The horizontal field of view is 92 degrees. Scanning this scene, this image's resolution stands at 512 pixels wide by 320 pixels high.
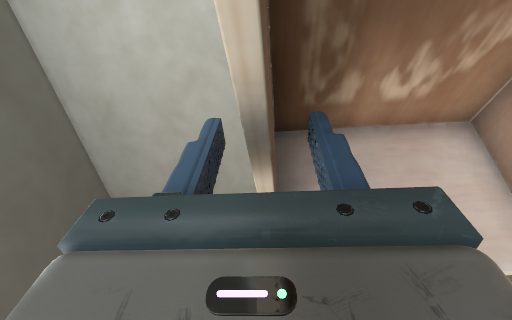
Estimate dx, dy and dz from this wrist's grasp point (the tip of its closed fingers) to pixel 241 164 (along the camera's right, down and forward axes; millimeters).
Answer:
(-184, 76, 2893)

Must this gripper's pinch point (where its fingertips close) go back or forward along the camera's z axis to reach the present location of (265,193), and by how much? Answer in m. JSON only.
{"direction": "back", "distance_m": 0.084}

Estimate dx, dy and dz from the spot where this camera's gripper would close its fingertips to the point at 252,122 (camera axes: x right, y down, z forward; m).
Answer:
(-0.008, 0.005, -0.058)

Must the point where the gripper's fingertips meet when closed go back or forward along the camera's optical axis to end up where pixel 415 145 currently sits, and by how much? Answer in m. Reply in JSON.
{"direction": "forward", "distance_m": 0.210}

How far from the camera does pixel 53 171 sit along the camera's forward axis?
2434 millimetres

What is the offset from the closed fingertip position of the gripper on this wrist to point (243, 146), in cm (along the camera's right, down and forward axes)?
(-15.4, -13.9, 277.2)

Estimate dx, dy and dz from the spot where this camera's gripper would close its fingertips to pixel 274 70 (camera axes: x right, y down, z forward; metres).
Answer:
(0.017, -0.090, 0.144)

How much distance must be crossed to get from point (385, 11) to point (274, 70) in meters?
0.13

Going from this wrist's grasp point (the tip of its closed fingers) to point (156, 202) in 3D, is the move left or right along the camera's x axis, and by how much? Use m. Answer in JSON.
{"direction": "left", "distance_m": 0.038}

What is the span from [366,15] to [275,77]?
116mm

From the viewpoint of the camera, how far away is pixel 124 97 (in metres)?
2.62

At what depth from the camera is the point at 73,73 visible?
97.81 inches

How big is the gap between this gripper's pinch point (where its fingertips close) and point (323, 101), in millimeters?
217

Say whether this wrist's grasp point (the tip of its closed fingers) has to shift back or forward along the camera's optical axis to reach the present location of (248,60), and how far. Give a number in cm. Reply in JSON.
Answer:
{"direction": "back", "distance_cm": 8.4}

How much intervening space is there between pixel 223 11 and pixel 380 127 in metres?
0.39

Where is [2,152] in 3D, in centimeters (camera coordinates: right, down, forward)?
(-202.2, -6.0, 198.2)

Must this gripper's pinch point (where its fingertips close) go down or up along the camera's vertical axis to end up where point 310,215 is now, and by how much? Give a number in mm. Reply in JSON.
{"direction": "down", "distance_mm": 36}

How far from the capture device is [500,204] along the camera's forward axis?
31.6cm

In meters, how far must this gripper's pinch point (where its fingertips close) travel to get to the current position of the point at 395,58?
0.23

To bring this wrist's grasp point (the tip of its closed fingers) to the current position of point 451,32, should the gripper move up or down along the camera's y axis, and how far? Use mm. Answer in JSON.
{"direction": "up", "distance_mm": 115}
